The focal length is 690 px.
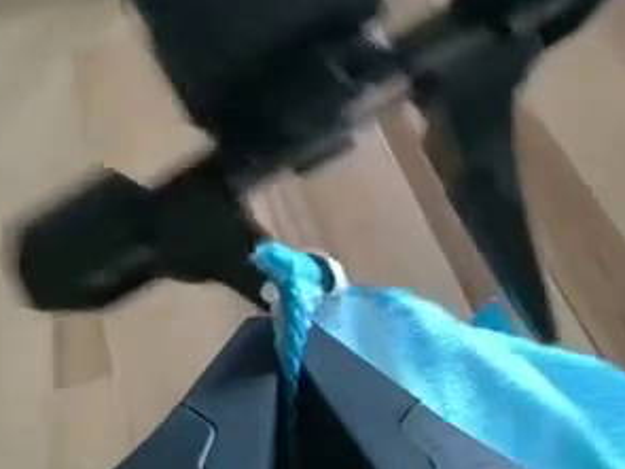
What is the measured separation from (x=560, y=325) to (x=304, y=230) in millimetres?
134

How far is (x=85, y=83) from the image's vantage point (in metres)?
0.441

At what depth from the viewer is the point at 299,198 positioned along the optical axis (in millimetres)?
389

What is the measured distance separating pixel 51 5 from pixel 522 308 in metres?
0.420

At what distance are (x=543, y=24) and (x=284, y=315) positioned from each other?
5.79 inches

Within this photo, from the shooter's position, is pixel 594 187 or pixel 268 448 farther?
pixel 594 187

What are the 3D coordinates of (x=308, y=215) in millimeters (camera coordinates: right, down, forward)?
(-4, -11, 383)

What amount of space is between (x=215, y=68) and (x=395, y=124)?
25.6cm

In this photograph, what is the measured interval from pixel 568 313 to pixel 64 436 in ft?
0.822

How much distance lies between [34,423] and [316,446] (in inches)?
11.32

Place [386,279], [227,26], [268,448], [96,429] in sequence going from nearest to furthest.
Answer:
[268,448]
[227,26]
[96,429]
[386,279]

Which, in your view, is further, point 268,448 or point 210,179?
point 210,179

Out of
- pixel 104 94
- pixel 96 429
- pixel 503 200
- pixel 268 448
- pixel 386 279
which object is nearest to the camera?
pixel 268 448

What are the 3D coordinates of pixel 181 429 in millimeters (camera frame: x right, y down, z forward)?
(-13, 20, 68)

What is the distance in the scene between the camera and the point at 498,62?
0.678 ft

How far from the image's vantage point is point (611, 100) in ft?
1.367

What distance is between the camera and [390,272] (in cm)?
36.4

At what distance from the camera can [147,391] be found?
13.05 inches

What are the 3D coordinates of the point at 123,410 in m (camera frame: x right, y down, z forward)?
(-0.092, 0.086, 0.326)

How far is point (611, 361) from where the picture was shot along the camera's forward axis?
1.102 feet

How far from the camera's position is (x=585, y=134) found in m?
0.405

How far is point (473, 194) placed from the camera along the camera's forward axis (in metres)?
0.204

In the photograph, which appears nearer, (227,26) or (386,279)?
(227,26)
